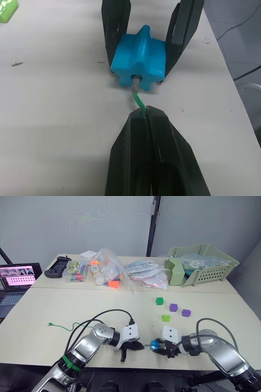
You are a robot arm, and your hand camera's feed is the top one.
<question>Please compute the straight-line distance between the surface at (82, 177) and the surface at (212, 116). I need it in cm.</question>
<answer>~9.0 centimetres</answer>
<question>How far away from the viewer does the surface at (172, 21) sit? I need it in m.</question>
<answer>~0.106 metres</answer>
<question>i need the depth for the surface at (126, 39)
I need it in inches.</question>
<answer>~4.4 inches</answer>
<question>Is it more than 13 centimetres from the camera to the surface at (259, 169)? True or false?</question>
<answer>false</answer>
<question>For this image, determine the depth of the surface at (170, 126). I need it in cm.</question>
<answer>~7.5 centimetres</answer>
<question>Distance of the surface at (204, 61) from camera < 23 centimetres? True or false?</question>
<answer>true</answer>
